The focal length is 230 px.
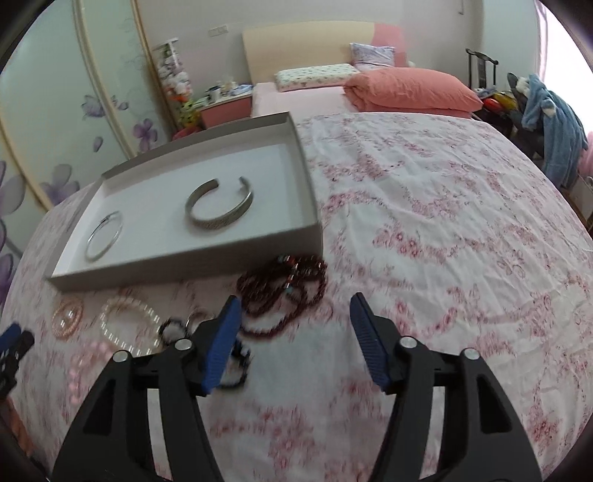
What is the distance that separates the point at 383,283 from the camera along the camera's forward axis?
14.0cm

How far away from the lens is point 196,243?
0.183 meters

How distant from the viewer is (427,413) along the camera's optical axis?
0.135 ft

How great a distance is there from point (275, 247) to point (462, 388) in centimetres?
12.3

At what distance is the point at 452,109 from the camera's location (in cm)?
84.3

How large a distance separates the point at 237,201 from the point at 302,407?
0.178m

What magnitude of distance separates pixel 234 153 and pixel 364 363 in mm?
271

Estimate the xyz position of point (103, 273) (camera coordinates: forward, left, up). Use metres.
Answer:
(0.140, 0.162, -0.028)

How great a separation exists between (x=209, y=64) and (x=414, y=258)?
2.329 metres

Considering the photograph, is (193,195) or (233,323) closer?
(233,323)

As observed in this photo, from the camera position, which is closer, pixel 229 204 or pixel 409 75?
pixel 229 204

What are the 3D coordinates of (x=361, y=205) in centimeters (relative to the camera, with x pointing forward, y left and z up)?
(18.7, -5.5, 2.9)

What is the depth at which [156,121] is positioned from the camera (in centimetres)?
159.1

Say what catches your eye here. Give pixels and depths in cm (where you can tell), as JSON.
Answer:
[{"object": "dark red bead strand", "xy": [284, 291]}, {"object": "grey tray", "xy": [178, 269], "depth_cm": 14.6}, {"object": "silver cuff", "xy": [219, 207], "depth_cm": 20.9}, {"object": "thin silver bangle", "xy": [103, 241]}, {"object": "white pearl bracelet", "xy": [128, 328]}]

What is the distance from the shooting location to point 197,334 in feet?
0.265

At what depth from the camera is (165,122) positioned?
5.749 feet

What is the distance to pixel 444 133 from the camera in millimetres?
269

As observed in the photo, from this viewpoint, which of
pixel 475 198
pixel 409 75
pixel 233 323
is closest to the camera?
pixel 233 323
